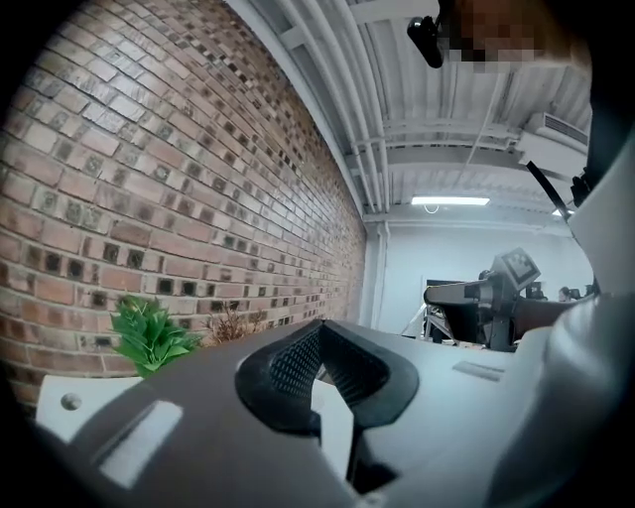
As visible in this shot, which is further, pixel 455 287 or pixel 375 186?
pixel 375 186

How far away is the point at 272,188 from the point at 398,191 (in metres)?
2.77

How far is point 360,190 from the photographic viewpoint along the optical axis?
2.61 m

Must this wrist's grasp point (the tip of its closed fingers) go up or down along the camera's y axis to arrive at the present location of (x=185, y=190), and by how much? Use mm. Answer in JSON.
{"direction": "up", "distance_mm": 239}

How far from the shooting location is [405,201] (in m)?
2.89

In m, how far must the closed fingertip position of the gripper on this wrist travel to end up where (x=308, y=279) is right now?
0.95

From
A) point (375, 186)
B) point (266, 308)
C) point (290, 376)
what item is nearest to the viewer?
point (290, 376)

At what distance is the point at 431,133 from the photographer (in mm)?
1279

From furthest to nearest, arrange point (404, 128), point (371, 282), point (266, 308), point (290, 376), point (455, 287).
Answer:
point (371, 282), point (404, 128), point (266, 308), point (455, 287), point (290, 376)

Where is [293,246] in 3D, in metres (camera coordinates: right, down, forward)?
(-0.156, -0.028, 0.877)

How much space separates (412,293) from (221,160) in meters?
3.40

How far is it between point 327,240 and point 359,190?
1.62m

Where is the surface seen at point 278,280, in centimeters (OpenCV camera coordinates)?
(-21.8, 15.4, 76.7)

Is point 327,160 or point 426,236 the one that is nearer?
point 327,160

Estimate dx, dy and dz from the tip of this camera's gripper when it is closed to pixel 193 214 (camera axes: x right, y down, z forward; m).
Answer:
(-0.400, -0.167, 0.270)

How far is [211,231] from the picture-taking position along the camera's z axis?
17.35 inches

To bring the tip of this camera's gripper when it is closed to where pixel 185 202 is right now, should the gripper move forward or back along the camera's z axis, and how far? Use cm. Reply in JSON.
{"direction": "forward", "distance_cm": 23.9}

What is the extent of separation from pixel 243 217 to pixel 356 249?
6.965 ft

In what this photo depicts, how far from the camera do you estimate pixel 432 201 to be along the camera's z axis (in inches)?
67.97

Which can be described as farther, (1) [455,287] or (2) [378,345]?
(1) [455,287]

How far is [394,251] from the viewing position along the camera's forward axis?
9.935ft

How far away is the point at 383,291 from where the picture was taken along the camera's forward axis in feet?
9.41

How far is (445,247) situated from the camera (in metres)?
2.60

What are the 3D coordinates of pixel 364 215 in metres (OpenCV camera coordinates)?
(0.883, -0.696, 2.824)

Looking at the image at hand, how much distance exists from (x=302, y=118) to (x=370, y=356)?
1277 millimetres

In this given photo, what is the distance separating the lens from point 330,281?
1456 mm

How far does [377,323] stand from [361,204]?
2402 millimetres
